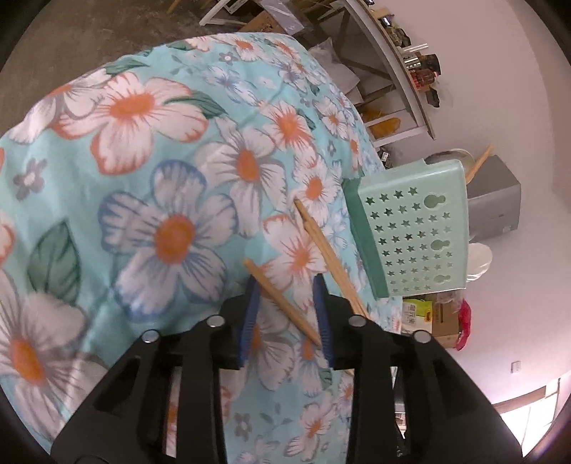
Find the depth of point <383, 179>. I need it in cm.
21.9
Judging from the image, how far is point <322, 172> from point <344, 290>? I need it in cm.
10.8
What is the distance between the camera and point <370, 315>? I need it in cm.
25.6
